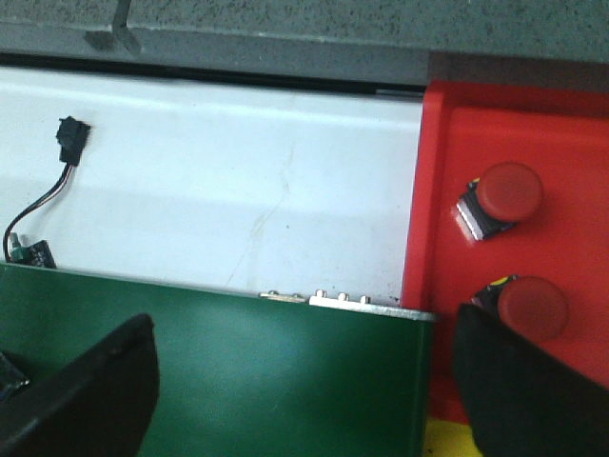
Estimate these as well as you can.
| fingertips to the small black connector at (72, 132) | 35.4 centimetres |
| the red button at (510, 189) horizontal side vs hand | right |
| TCP lateral offset to the red plastic tray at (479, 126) | right 13.6 centimetres |
| forward distance from fingertips along the gripper's pointing direction to the red button at (510, 189) | 16.7 centimetres |
| gripper approach offset of the red plastic tray | 26.3 centimetres |
